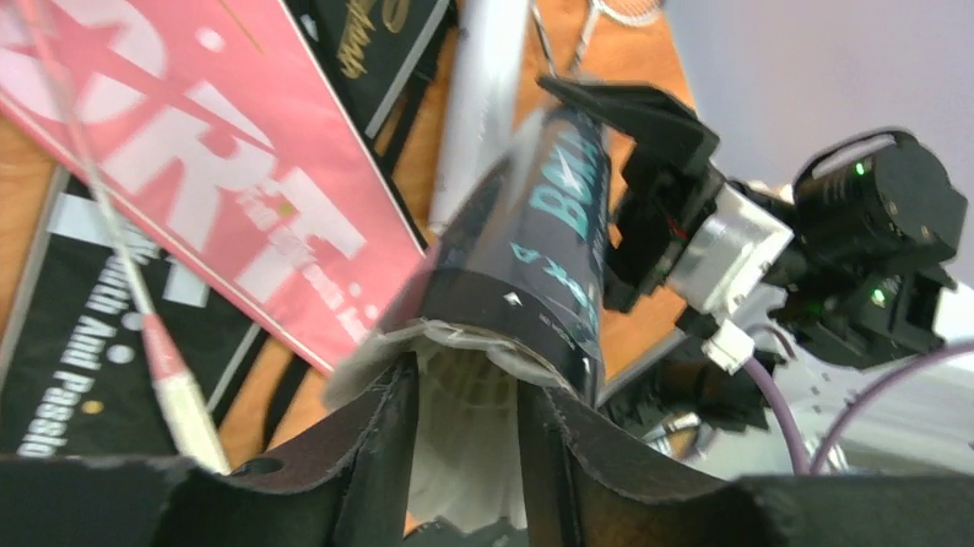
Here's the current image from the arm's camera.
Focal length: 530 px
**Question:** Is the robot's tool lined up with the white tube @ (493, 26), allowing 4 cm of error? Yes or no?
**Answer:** No

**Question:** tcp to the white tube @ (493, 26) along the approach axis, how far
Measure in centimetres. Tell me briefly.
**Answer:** About 42.2 cm along the axis.

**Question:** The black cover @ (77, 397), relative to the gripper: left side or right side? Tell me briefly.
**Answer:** Looks like left.

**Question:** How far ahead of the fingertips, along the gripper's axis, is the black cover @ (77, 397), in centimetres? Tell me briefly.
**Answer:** The black cover @ (77, 397): 8.8 cm.

